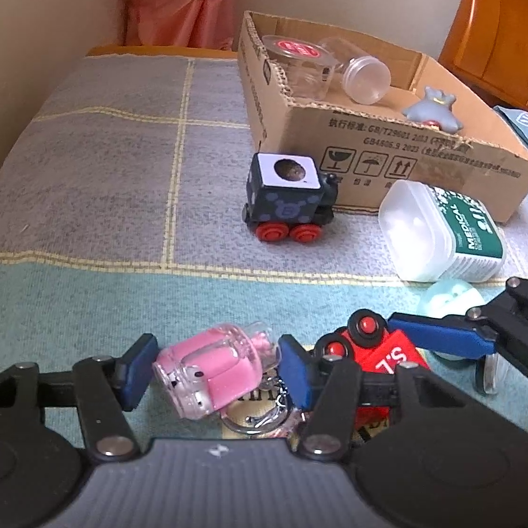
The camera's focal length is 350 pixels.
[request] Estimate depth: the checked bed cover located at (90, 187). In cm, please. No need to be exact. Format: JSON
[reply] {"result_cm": 22}
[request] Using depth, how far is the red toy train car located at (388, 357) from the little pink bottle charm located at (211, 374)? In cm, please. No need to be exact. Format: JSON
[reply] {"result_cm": 8}
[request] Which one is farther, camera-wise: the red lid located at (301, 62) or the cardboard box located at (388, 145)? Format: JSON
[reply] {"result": "red lid"}
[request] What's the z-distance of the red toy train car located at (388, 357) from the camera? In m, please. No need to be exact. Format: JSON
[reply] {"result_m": 0.14}
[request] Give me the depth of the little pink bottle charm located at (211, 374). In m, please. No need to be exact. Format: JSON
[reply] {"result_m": 0.13}
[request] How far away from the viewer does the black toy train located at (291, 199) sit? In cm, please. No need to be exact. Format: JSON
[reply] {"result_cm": 18}
